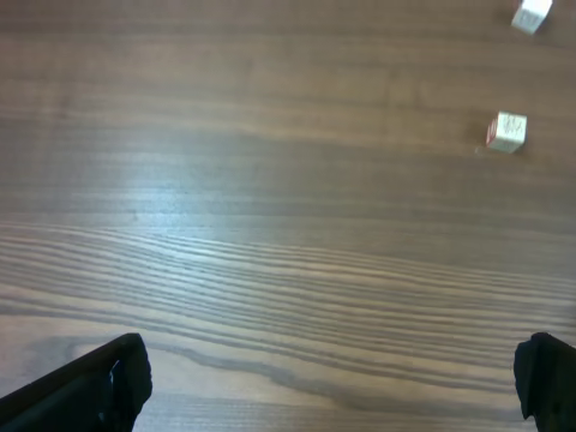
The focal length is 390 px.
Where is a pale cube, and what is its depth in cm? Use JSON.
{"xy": [508, 127], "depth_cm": 40.6}
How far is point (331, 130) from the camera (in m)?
0.437
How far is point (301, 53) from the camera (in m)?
0.461
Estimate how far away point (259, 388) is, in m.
0.368
